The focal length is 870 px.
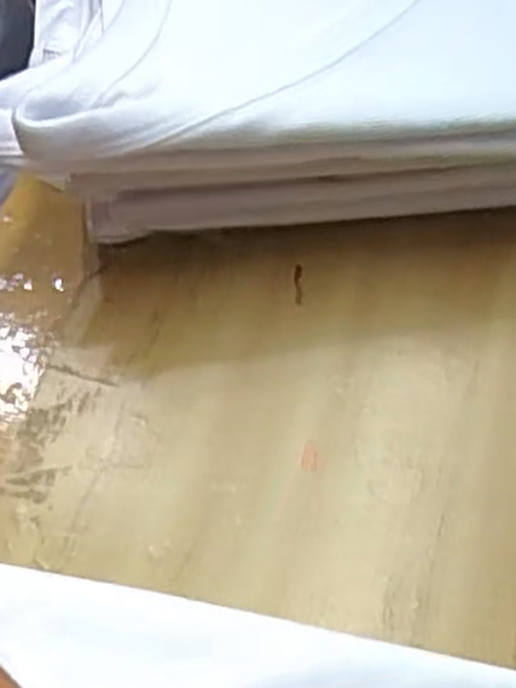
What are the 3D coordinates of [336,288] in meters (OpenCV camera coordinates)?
(0.031, -0.022, 0.345)

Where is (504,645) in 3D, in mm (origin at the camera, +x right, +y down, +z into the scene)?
(80, 98, 272)

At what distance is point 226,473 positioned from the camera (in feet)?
1.010

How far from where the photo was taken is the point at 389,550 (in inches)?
11.39

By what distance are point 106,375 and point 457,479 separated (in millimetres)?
134

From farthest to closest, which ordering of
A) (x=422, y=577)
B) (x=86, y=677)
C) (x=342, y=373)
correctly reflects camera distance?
(x=342, y=373) → (x=422, y=577) → (x=86, y=677)

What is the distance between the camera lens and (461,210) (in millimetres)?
362

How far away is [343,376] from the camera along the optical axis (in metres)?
0.324

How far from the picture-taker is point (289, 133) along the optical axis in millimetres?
291

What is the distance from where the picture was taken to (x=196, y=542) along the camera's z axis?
295 mm

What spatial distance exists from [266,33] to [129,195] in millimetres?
78

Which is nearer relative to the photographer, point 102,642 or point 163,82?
point 102,642

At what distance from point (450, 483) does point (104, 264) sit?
162 mm

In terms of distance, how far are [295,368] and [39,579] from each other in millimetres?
116

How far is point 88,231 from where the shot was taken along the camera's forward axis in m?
0.352

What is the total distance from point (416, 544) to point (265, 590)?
0.053 metres

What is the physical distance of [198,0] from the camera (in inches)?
12.39

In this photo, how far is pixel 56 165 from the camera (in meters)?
0.287

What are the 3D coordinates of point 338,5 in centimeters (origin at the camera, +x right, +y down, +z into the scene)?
(3.0, -12.2, 31.8)

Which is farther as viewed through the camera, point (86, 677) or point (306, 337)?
point (306, 337)

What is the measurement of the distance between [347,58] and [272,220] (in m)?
0.074

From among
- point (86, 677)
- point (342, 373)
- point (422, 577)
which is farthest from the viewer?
point (342, 373)

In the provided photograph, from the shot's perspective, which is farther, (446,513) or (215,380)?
(215,380)
